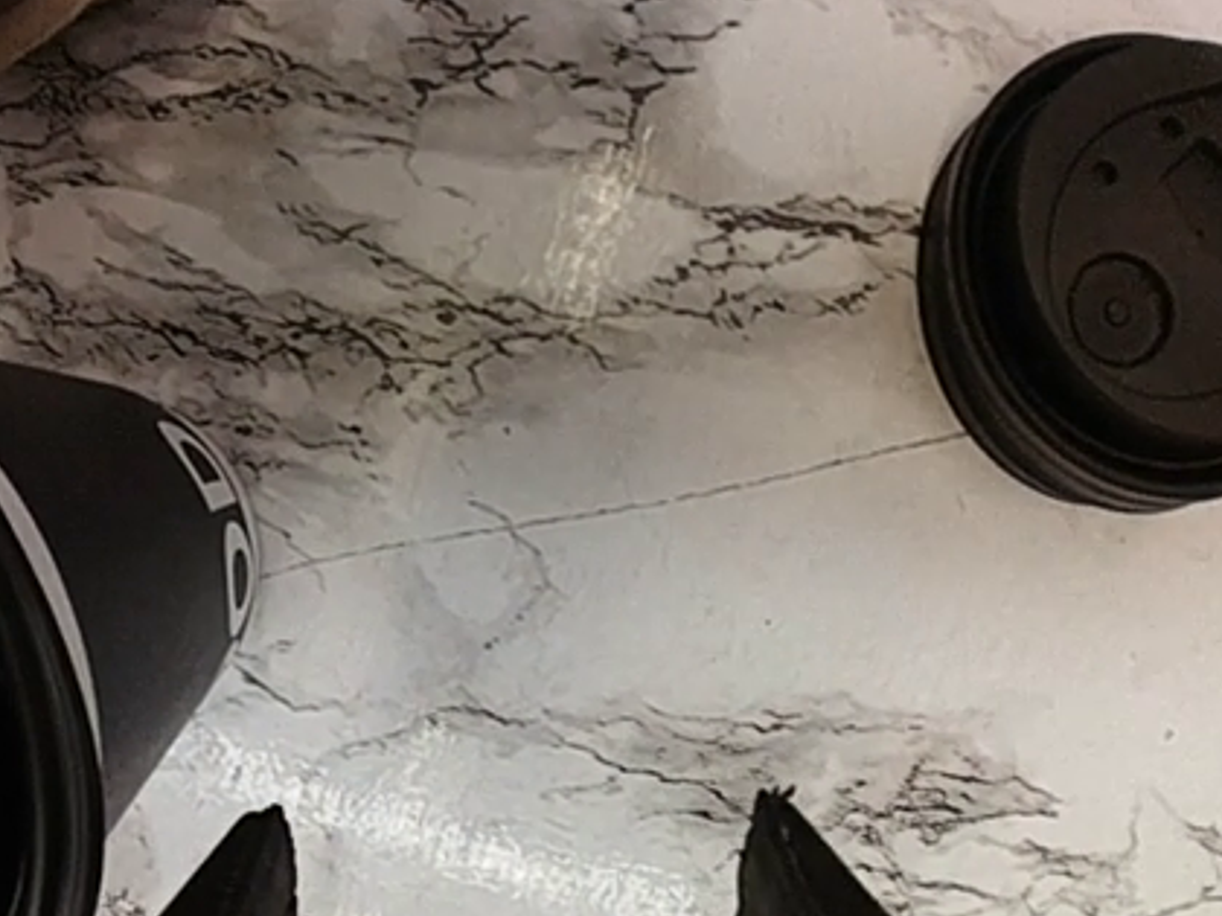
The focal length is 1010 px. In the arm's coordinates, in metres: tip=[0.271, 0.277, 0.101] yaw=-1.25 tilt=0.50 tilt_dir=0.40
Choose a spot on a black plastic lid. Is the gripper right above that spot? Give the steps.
Black plastic lid: at (1147, 271)
Where the gripper would land: (534, 647)
Offset right in the image ≈ 0.105 m
Offset up in the image ≈ 0.066 m
Image right, in the arm's axes = (cos(yaw), sin(yaw)) = (cos(-1.25), sin(-1.25)) = (0.315, -0.949)
Image up, in the arm's axes = (-sin(yaw), cos(yaw)) = (0.949, 0.315)
Move = offset right × image right + offset up × image up = 0.105 × (0.315, -0.949) + 0.066 × (0.949, 0.315) = (0.096, -0.079) m
New position = tip + move = (0.271, 0.277) + (0.096, -0.079) = (0.367, 0.198) m
Length of the move = √(0.096² + (-0.079)²) = 0.124 m
Lined up (within 0.02 m)? 0.124 ≥ 0.02, so no
